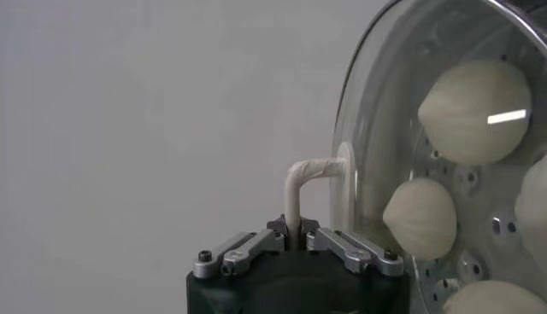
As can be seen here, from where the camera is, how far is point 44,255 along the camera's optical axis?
1.602 ft

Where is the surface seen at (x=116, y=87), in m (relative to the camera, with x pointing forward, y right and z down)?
(0.526, -0.298, -0.133)

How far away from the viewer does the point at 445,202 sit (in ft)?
0.830

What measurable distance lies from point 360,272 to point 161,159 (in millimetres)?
455

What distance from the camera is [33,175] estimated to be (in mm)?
498

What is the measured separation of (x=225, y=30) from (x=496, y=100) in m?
0.486

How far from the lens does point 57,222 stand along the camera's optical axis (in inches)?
19.51

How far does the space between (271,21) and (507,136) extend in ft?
1.588

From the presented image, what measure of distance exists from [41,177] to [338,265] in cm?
57.0

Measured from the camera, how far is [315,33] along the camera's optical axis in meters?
0.562

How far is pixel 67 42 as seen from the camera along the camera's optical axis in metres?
0.524

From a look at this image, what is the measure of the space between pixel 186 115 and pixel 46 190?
28.1 cm

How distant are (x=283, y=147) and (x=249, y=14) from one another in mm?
276

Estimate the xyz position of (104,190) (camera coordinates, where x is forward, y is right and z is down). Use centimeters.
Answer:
(50.8, -31.0, 5.9)

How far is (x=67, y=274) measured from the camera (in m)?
0.490

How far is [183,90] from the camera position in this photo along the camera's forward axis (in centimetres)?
53.6

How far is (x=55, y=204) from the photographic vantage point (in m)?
0.498

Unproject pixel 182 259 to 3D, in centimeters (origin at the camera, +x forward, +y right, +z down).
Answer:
(50.9, -16.8, 18.5)
